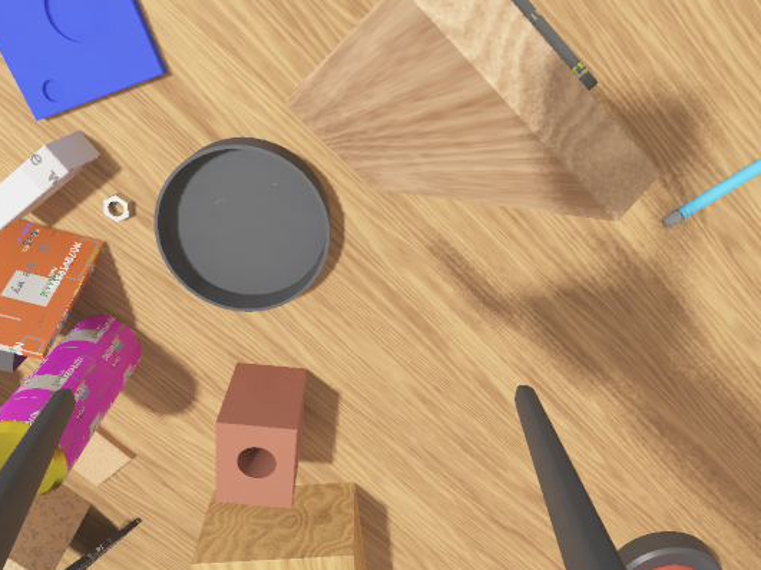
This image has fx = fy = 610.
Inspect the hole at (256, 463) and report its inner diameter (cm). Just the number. 3
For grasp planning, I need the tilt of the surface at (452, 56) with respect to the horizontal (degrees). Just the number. 71
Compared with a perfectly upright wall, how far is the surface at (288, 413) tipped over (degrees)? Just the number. 0
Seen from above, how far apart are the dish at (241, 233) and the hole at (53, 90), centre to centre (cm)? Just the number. 14
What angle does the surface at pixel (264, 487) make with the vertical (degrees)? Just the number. 90
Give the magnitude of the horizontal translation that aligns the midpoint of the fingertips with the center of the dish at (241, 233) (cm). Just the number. 8
